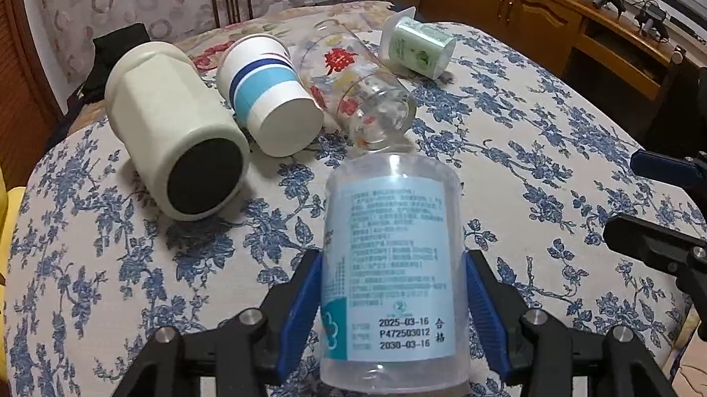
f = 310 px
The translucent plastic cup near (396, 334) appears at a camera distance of 8.2 cm.
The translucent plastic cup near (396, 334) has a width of 4.9 cm.
